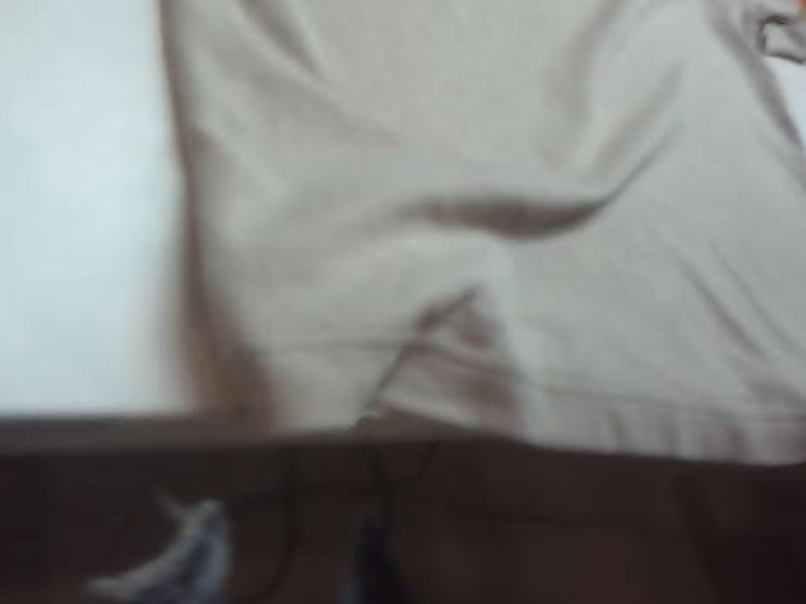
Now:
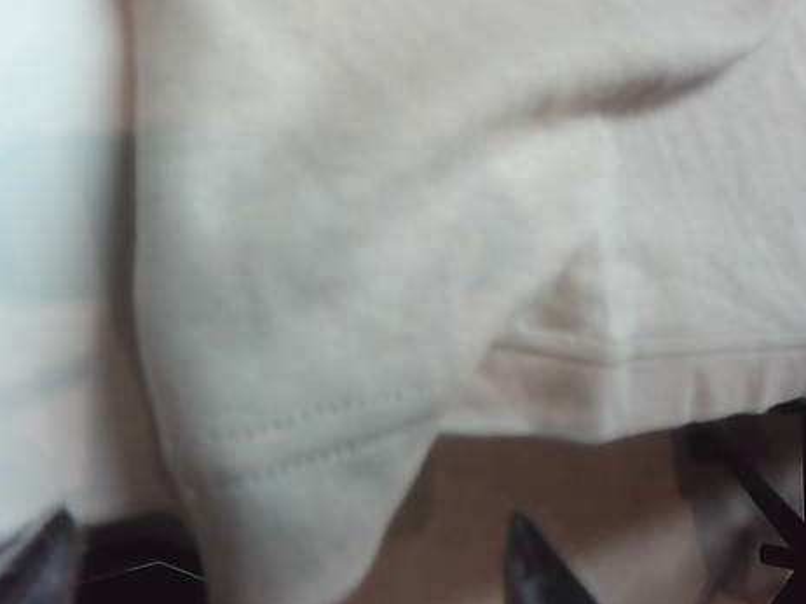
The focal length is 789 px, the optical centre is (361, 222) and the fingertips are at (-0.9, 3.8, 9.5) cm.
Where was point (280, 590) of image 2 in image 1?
[293, 409]
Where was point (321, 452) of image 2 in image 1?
[311, 347]
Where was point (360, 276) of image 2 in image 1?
[326, 274]
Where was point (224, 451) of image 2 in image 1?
[256, 339]
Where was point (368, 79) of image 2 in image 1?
[321, 188]
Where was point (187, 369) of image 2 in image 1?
[232, 303]
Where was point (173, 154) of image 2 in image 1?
[218, 210]
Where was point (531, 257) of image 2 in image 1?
[438, 284]
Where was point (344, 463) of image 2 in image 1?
[325, 355]
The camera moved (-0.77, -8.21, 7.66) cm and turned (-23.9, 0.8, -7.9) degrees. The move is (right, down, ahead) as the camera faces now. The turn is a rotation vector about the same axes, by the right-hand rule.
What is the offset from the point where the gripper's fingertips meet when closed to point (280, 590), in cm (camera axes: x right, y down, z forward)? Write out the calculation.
In image 1: (293, 409)
Lens distortion: small
Corrected for the turn = (293, 409) rotated by (23.9, -0.8, 7.9) degrees = (280, 64)
Disparity in y = 64 − 590 = -526 px
Pixels from centre = 64 − 222 = -158 px
Depth = (focal length × move down − pixels from centre × move ahead) ÷ disparity = (789 × (-8.21) − (-158) × 7.66) ÷ (-526) = (-6477.69 − (-1210.28)) ÷ (-526) = -5267.41 ÷ (-526) = 10.0 cm
Right of the camera = (x − centre x) × depth ÷ focal length = (280 − 361) × 10.0 ÷ 789 = -1.0 cm
Down from the camera = (y − centre y) × depth ÷ focal length = (590 − 222) × 10.0 ÷ 789 = 4.7 cm
From the fingertips = (right, down, depth) − fingertips = (-1.0, 4.7, 10.0) − (-0.9, 3.8, 9.5) = (-0.1, 0.9, 0.5) cm
Between the fingers? yes
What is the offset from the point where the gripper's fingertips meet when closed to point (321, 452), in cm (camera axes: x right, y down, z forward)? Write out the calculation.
In image 1: (311, 347)
Lens distortion: small
Corrected for the turn = (311, 347) rotated by (23.9, -0.8, 7.9) degrees = (305, 4)
Disparity in y = 4 − 452 = -448 px
Pixels from centre = 4 − 222 = -218 px
Depth = (focal length × move down − pixels from centre × move ahead) ÷ disparity = (789 × (-8.21) − (-218) × 7.66) ÷ (-448) = (-6477.69 − (-1669.88)) ÷ (-448) = -4807.81 ÷ (-448) = 10.7 cm
Right of the camera = (x − centre x) × depth ÷ focal length = (321 − 361) × 10.7 ÷ 789 = -0.5 cm
Down from the camera = (y − centre y) × depth ÷ focal length = (452 − 222) × 10.7 ÷ 789 = 3.1 cm
From the fingertips = (right, down, depth) − fingertips = (-0.5, 3.1, 10.7) − (-0.9, 3.8, 9.5) = (0.4, -0.7, 1.2) cm
Between the fingers? maybe
